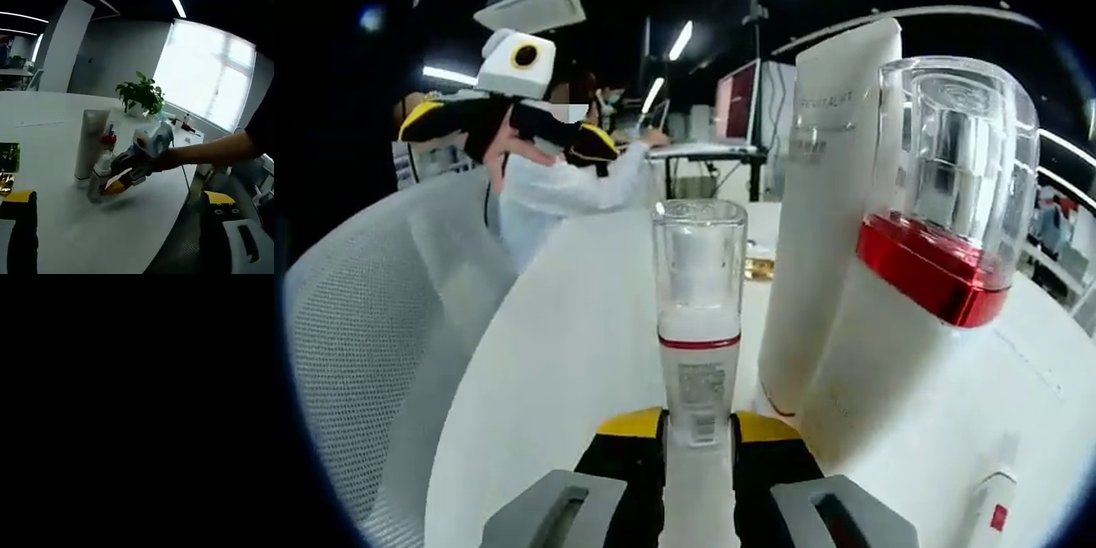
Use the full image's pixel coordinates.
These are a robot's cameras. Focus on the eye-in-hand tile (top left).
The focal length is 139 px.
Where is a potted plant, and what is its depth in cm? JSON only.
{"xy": [140, 98], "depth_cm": 102.8}
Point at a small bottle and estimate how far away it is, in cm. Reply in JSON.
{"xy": [98, 174], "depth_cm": 24.7}
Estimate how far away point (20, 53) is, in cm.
393.8
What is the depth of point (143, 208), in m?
0.30
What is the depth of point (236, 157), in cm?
25.1
